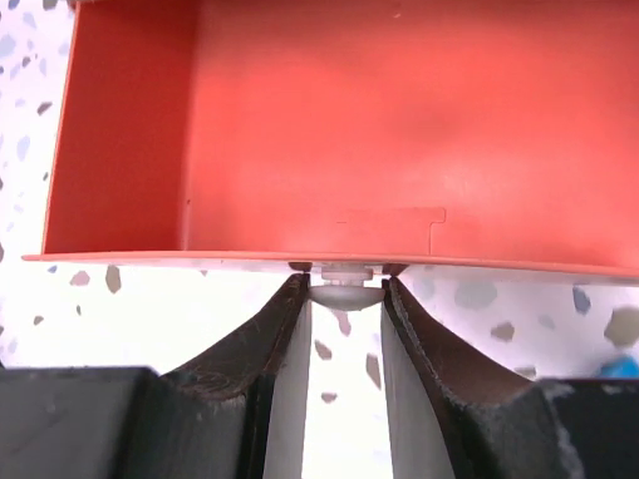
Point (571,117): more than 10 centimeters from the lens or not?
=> yes
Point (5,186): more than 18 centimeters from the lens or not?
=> yes
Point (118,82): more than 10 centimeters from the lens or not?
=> yes
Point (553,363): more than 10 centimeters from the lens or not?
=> yes
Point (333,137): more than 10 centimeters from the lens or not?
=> yes
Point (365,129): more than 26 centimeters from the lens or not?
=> no
